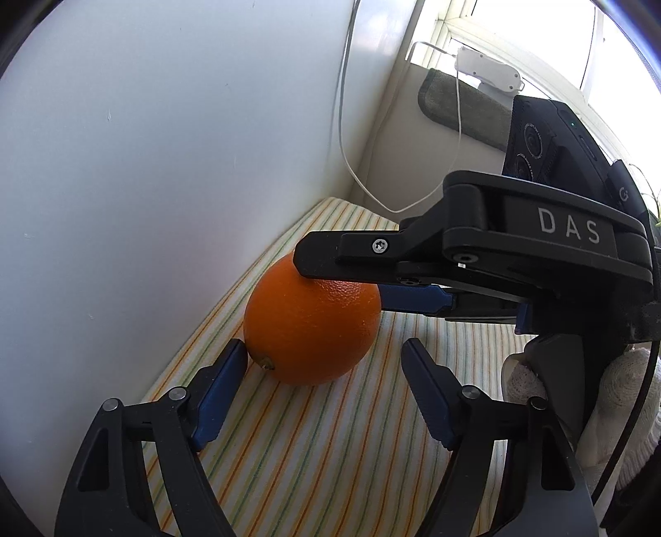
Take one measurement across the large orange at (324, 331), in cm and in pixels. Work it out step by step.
Real size ≈ 5.6 cm
Edge pixels: (247, 303), (369, 348)
Apparent size = sqrt((369 - 247)^2 + (348 - 303)^2) = 130 px
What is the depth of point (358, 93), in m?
0.207
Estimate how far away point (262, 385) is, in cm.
11.5
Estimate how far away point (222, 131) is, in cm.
8.6
